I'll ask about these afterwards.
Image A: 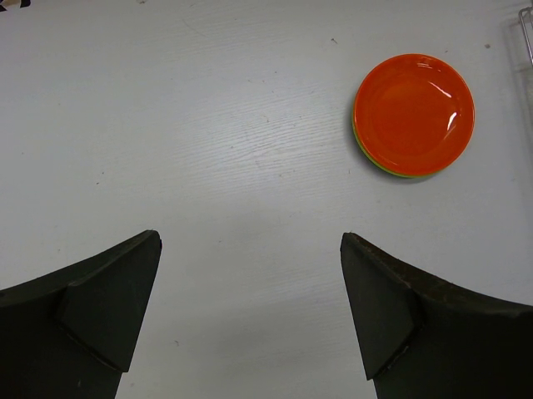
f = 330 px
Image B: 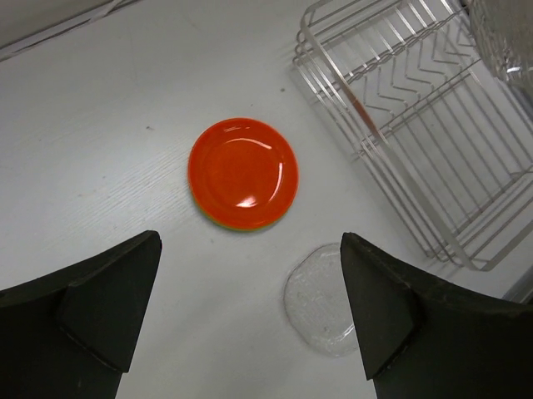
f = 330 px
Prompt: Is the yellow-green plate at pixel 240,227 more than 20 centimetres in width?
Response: Nope

